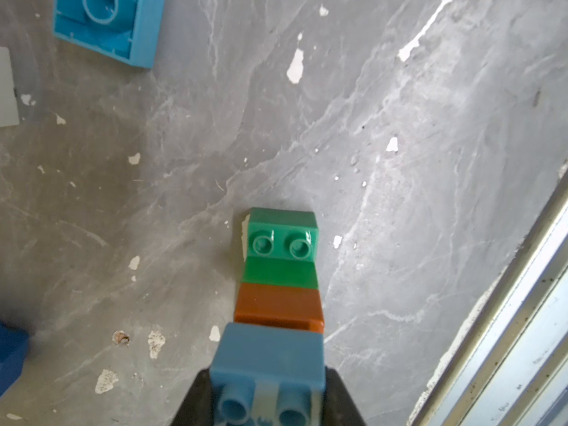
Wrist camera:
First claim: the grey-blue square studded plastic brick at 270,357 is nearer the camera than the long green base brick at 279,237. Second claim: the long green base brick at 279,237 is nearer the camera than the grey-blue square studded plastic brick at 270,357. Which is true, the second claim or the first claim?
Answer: the first claim
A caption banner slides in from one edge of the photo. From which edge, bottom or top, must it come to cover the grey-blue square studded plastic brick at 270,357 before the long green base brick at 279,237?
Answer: bottom
